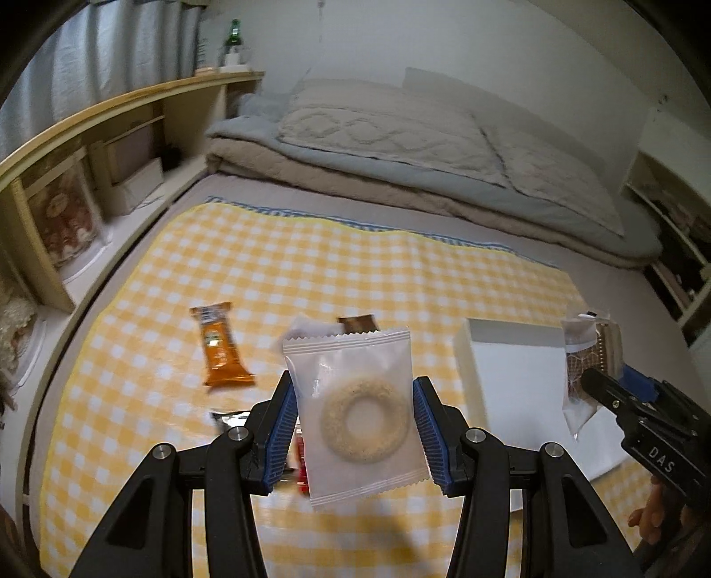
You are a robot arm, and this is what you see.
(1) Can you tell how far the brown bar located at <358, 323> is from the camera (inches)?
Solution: approx. 16 in
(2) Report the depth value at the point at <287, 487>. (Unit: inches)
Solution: approx. 9 in
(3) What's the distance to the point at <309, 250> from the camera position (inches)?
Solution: approx. 19 in
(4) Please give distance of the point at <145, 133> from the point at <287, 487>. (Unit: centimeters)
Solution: approx. 77 cm
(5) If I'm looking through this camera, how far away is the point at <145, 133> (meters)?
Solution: approx. 0.43 m
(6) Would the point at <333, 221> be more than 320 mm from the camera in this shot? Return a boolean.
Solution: true
